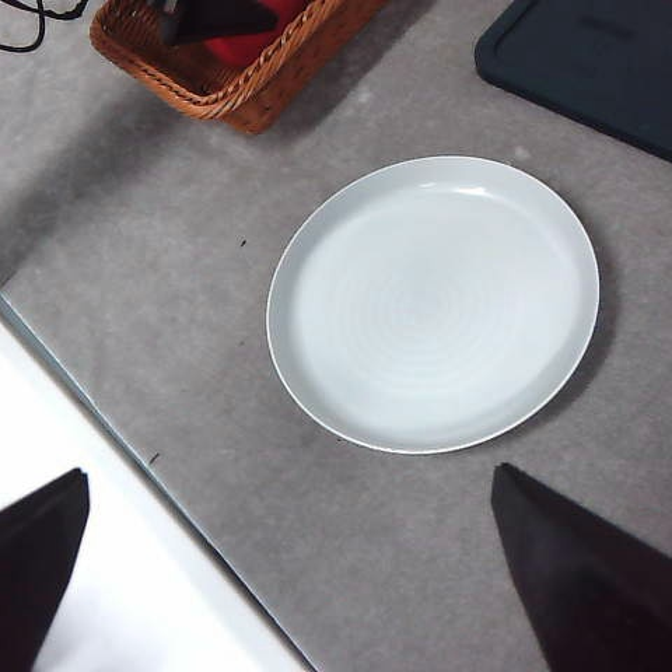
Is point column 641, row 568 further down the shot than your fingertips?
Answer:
Yes.
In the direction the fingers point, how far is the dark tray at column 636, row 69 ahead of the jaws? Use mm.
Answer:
Approximately 305 millimeters.
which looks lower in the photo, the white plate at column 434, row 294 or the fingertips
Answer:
In the photo, the fingertips appear lower than the white plate at column 434, row 294.
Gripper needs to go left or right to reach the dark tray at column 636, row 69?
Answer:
That's right.
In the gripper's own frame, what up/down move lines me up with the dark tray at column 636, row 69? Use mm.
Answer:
Move the gripper 83 millimeters up.
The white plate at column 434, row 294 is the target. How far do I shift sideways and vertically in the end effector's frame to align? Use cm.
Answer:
Go 8.4 centimeters right and 4.0 centimeters down.
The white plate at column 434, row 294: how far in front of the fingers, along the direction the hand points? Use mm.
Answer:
Roughly 250 millimeters ahead of the tips.
